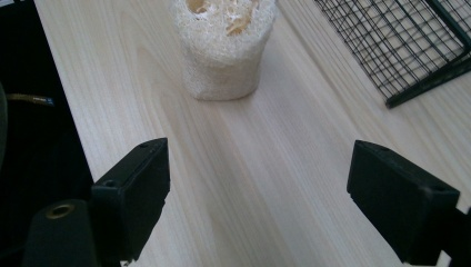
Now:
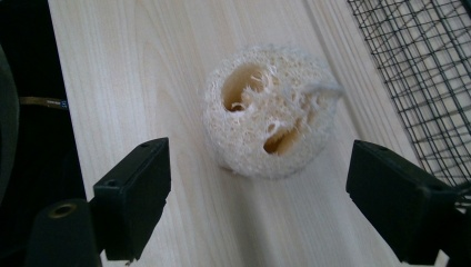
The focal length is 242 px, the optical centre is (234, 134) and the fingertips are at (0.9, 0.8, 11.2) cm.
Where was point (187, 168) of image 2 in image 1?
[170, 106]
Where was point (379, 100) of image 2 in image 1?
[328, 36]
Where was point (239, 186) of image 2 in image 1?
[218, 113]
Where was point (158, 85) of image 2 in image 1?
[136, 44]
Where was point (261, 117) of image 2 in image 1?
[220, 13]
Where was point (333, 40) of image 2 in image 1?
out of view
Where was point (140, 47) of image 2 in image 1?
[117, 16]
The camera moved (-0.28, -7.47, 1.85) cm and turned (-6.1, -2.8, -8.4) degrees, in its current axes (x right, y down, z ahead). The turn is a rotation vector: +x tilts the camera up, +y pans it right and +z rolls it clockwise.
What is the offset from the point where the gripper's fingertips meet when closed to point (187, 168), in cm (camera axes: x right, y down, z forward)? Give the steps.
Match in image 1: (170, 106)
Lens distortion: small
Corrected for the turn = (170, 106) rotated by (6.1, 2.8, 8.4) degrees = (188, 72)
Shift in y = 72 - 168 = -96 px
Pixels from centre = 72 - 134 = -62 px
Depth = (focal length * move down - pixels from centre * move ahead) / shift = (242 * (-7.47) - (-62) * 1.85) / (-96) = (-1807.74 - (-114.7)) / (-96) = -1693.04 / (-96) = 17.6 cm
Right of the camera = (x - centre x) * depth / focal length = (187 - 234) * 17.6 / 242 = -3.4 cm
Down from the camera = (y - centre y) * depth / focal length = (168 - 134) * 17.6 / 242 = 2.5 cm
From the fingertips = (right, down, depth) - fingertips = (-3.4, 2.5, 17.6) - (0.9, 0.8, 11.2) = (-4.3, 1.7, 6.4) cm
Would the fingertips close on that exact spot? no
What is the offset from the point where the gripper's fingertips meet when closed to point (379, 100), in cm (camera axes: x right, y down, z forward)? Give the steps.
Match in image 1: (328, 36)
Lens distortion: small
Corrected for the turn = (328, 36) rotated by (6.1, 2.8, 8.4) degrees = (363, 19)
Shift in y = 19 - 100 = -81 px
Pixels from centre = 19 - 134 = -115 px
Depth = (focal length * move down - pixels from centre * move ahead) / shift = (242 * (-7.47) - (-115) * 1.85) / (-81) = (-1807.74 - (-212.75)) / (-81) = -1594.99 / (-81) = 19.7 cm
Right of the camera = (x - centre x) * depth / focal length = (379 - 234) * 19.7 / 242 = 11.8 cm
Down from the camera = (y - centre y) * depth / focal length = (100 - 134) * 19.7 / 242 = -2.8 cm
From the fingertips = (right, down, depth) - fingertips = (11.8, -2.8, 19.7) - (0.9, 0.8, 11.2) = (10.9, -3.6, 8.5) cm
Would the fingertips close on that exact spot? no
